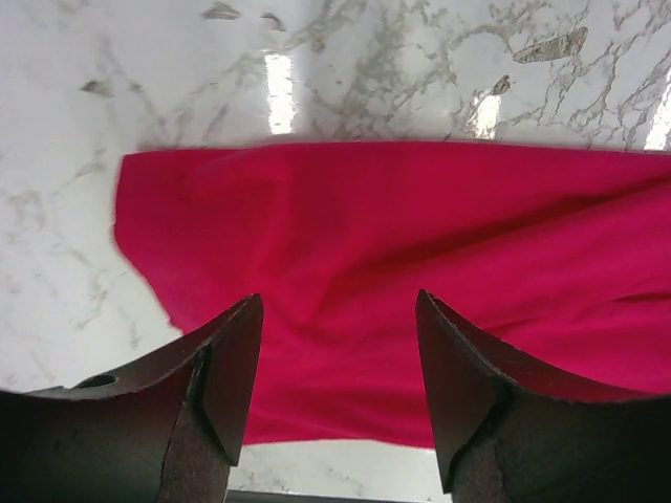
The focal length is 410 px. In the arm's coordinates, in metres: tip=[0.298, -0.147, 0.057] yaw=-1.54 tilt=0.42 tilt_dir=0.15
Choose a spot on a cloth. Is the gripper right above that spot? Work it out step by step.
Cloth: pixel (543, 243)
Where the gripper would land: (343, 251)
Gap right in the picture: about 0.091 m
Gap up in the picture: about 0.004 m
Picture right, in the arm's axes = (cos(yaw), sin(yaw)) = (cos(-1.54), sin(-1.54)) = (0.031, -1.000)
Picture up, in the arm's axes = (-sin(yaw), cos(yaw)) = (1.000, 0.031)
Move = gap right * picture right + gap up * picture up = 0.091 * (0.031, -1.000) + 0.004 * (1.000, 0.031) = (0.007, -0.091) m
Goal = tip + move = (0.298, -0.147) + (0.007, -0.091) = (0.305, -0.238) m
Length of the move = sqrt(0.007^2 + (-0.091)^2) = 0.091 m
Lined up (within 0.02 m)? 0.091 >= 0.02, so no
